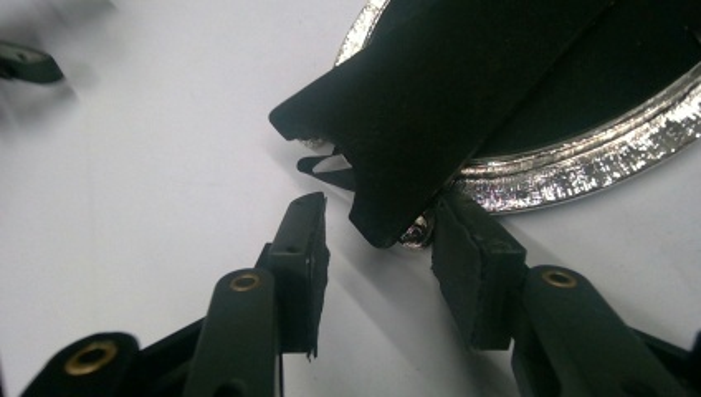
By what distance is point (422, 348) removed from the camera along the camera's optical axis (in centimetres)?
10.3

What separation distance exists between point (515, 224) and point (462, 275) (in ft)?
0.14

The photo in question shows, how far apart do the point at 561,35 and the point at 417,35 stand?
44 millimetres

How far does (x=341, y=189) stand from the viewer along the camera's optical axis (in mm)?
131

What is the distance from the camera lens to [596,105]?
0.332 feet

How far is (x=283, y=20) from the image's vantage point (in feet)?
0.58

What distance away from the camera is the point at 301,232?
7.9cm

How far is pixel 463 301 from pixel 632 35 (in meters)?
0.10

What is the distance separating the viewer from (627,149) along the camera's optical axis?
99mm

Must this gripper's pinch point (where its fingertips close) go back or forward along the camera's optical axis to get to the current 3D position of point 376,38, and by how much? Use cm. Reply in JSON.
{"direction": "forward", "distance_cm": 2.0}

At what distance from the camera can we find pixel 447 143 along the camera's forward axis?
0.10 meters

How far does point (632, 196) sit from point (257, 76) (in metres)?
0.15

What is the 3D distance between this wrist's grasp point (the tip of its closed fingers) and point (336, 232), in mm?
19

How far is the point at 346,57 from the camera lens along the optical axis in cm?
14.7

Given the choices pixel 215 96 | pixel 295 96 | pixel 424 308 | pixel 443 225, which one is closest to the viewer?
pixel 443 225

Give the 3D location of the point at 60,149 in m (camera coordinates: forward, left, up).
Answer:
(0.195, 0.158, 0.026)

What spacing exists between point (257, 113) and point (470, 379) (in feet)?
0.43

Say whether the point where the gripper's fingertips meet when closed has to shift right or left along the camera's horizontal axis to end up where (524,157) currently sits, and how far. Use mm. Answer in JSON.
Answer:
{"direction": "right", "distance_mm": 42}

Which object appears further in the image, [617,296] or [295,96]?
[295,96]

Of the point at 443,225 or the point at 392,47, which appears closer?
the point at 443,225

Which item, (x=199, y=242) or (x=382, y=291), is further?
(x=199, y=242)

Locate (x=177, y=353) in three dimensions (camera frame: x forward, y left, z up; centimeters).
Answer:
(6.2, 3.0, -2.7)

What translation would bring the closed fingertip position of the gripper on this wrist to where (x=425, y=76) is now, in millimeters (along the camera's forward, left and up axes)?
(4, -16, 46)

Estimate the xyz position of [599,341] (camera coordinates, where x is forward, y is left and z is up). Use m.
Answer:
(0.051, -0.036, -0.021)

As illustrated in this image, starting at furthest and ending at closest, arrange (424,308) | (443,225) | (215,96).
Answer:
(215,96)
(424,308)
(443,225)

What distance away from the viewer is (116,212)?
16.3 centimetres

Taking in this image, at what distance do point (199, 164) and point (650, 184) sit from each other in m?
0.16
